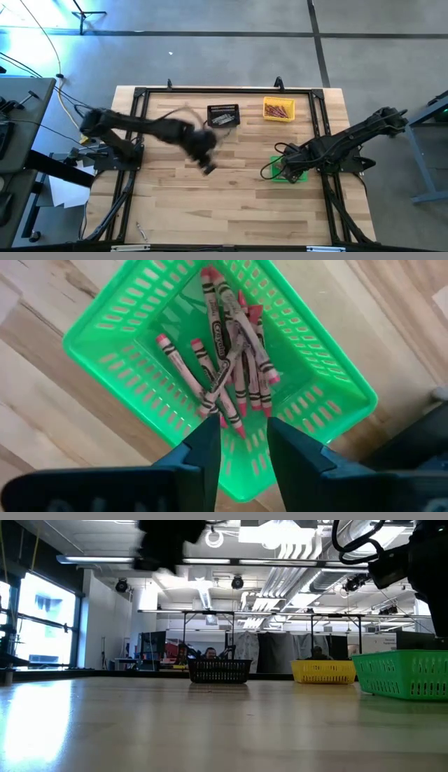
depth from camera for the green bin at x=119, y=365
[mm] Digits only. 150
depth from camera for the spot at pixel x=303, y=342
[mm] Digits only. 150
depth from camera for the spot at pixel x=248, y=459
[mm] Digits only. 178
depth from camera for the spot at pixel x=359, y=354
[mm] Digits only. 181
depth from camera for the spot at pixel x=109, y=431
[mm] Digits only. 206
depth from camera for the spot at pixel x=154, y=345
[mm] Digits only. 179
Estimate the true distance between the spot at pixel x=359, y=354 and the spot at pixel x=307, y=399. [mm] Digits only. 57
